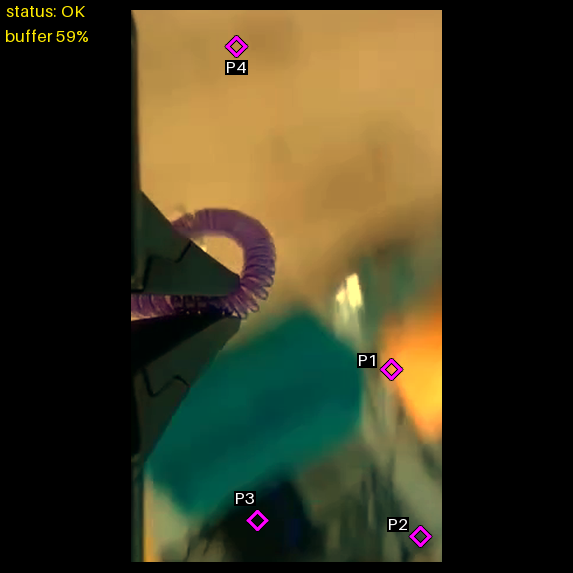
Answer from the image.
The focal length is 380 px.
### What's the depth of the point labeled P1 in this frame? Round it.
Approximately 12 in.

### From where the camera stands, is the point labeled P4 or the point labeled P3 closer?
The point labeled P4 is closest.

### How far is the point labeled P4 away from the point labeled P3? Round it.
Around 109 in, point to point.

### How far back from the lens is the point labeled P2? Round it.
Its depth is about 97 in.

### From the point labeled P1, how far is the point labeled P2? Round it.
I'd say 108 in.

